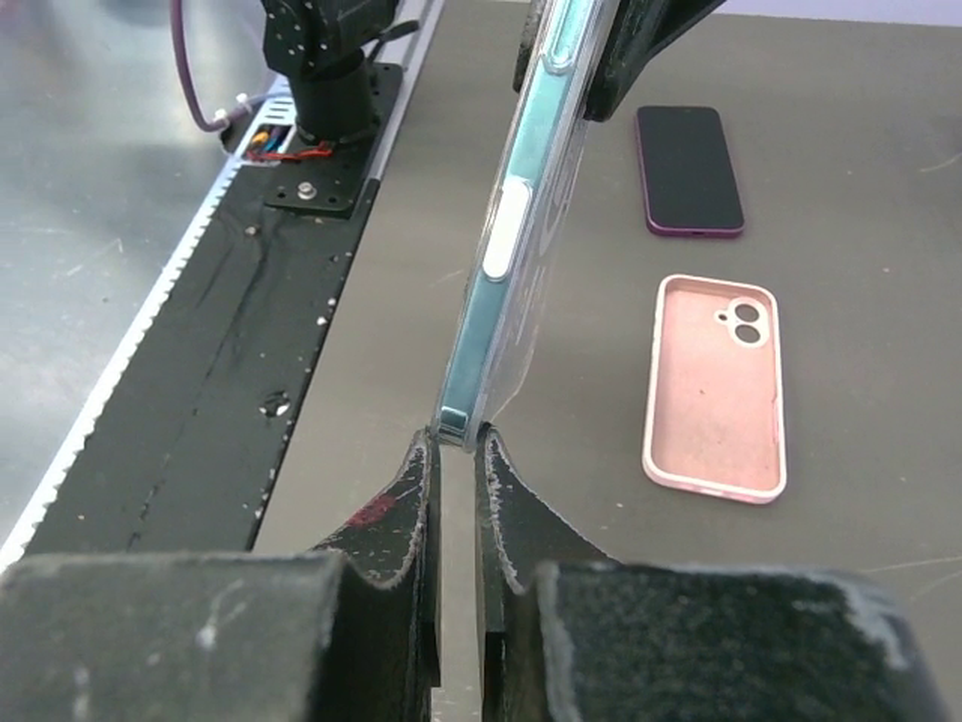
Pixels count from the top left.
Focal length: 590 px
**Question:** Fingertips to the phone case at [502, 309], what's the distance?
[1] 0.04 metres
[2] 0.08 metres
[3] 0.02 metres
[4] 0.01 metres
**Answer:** 1

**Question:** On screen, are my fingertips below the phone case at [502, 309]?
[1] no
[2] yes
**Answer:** 2

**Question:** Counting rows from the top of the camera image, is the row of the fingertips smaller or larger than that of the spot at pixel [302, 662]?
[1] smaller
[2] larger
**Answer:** 1

